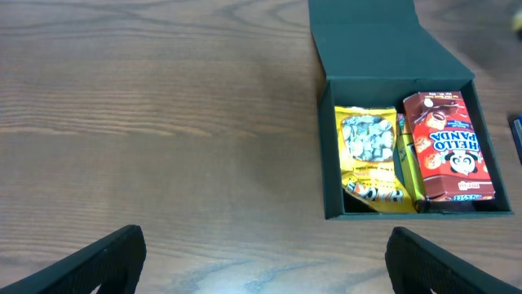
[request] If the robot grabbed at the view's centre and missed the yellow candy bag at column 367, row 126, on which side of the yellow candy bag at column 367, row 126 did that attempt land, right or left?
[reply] Left.
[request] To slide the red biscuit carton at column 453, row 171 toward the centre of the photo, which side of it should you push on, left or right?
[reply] Right.
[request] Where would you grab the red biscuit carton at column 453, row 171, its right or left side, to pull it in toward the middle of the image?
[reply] Left.
